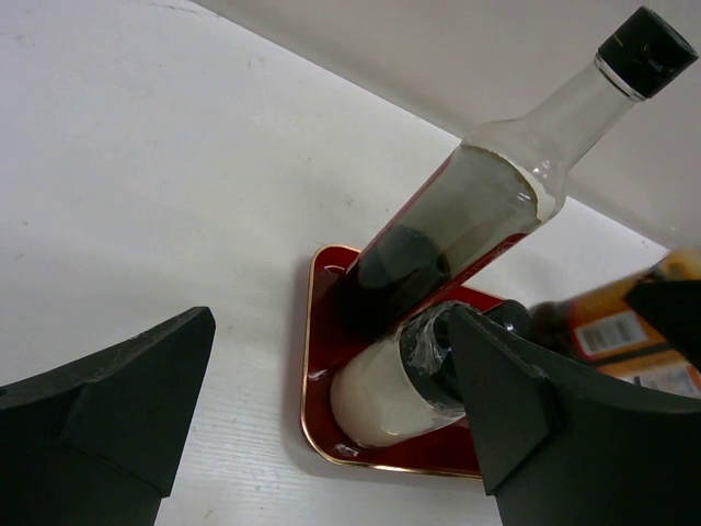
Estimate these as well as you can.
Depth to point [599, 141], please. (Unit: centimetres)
60.8
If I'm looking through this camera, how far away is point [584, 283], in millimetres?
546
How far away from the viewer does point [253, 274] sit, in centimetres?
32.3
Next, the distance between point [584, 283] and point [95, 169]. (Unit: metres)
0.553
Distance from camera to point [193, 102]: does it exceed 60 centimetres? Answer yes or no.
no
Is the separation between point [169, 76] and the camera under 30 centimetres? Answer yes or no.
no
